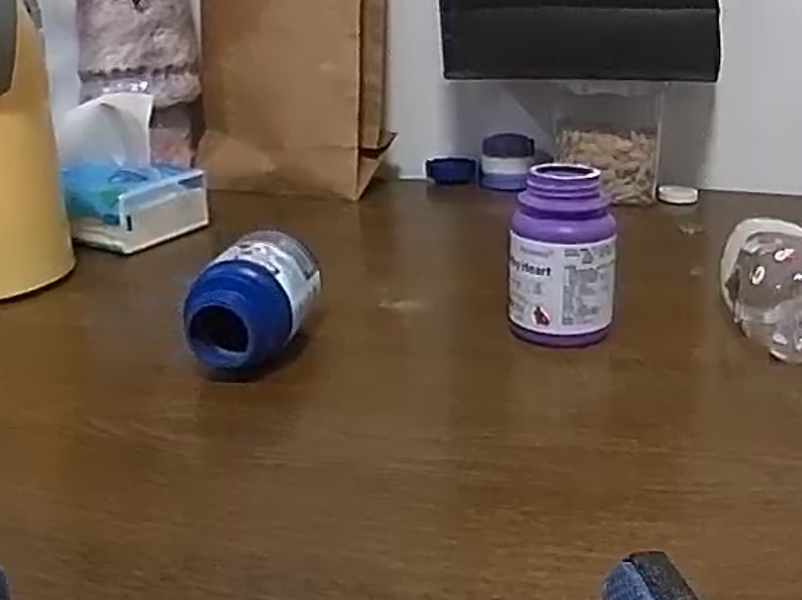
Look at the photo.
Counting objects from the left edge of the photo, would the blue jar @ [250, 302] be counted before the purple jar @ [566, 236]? Yes
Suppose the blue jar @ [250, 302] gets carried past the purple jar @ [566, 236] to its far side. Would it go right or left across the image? Right
